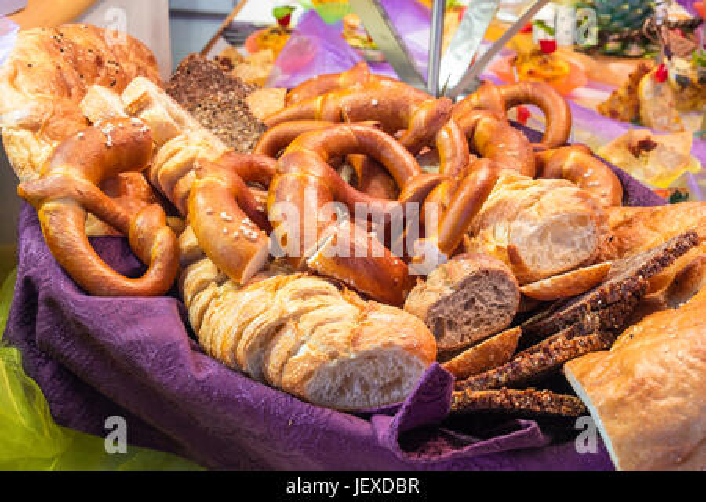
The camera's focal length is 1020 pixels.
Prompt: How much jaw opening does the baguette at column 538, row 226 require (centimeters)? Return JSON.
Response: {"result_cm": 9.5}

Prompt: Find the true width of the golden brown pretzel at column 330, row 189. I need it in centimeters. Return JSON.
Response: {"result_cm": 12.4}

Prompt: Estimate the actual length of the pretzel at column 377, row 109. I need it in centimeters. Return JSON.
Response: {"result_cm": 15.5}

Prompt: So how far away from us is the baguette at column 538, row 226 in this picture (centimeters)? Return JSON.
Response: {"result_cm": 72.4}

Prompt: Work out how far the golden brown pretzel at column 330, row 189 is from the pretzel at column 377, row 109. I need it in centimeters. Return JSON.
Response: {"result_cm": 14.5}

